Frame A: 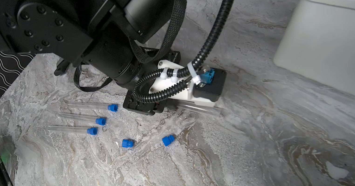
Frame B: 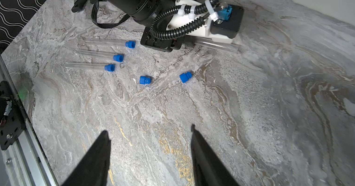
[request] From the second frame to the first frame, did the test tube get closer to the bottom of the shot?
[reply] yes
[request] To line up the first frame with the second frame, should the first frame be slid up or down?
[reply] up
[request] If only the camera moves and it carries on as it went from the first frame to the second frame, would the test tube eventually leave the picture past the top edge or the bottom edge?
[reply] the top edge
